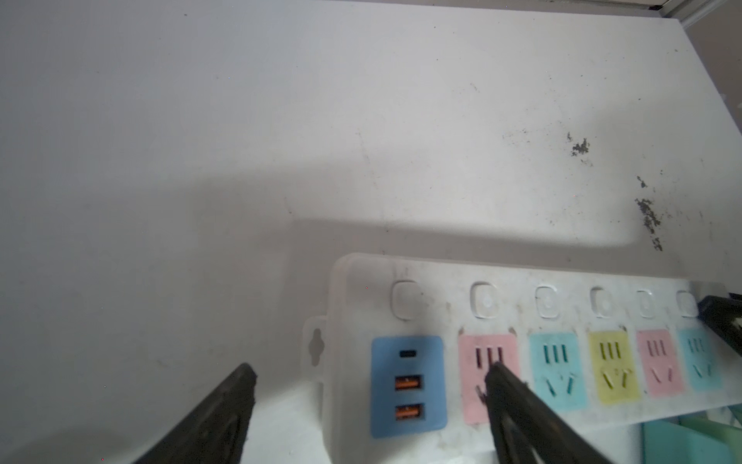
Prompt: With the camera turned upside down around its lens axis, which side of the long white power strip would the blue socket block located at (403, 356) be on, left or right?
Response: right

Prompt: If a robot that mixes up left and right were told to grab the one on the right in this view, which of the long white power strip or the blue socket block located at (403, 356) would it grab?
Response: the blue socket block

